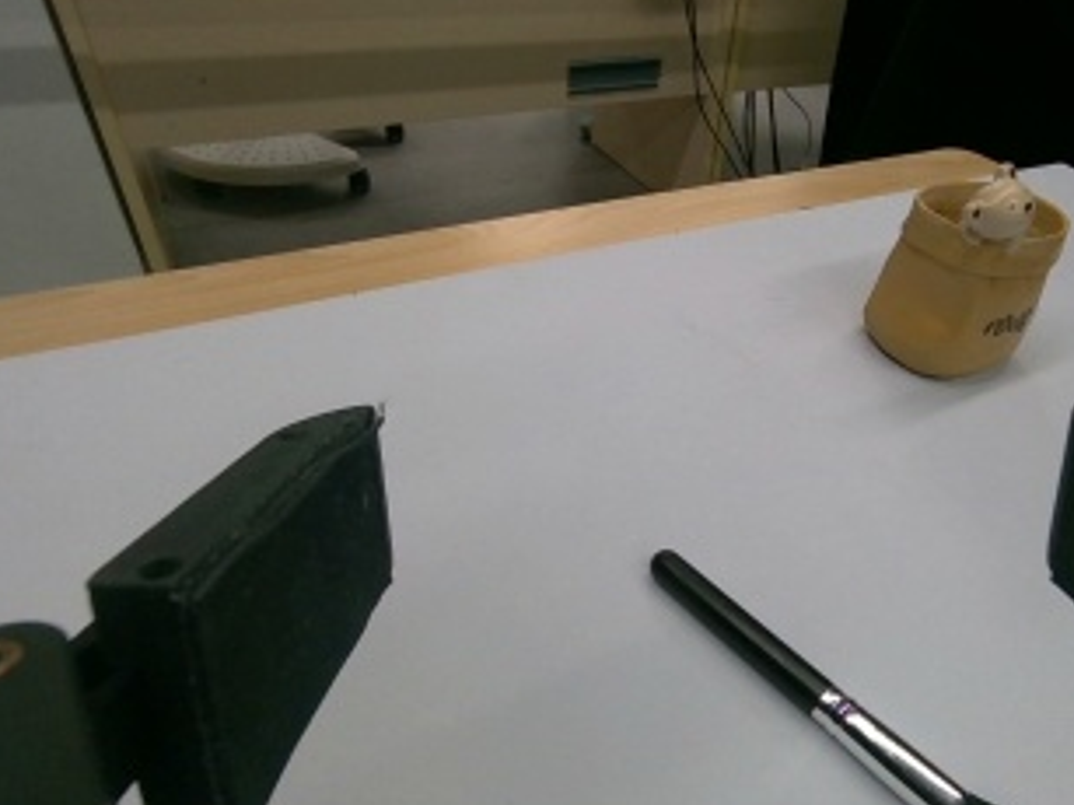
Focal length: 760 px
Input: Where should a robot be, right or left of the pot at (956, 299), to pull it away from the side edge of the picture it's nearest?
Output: left
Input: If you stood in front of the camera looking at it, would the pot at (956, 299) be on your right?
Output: no
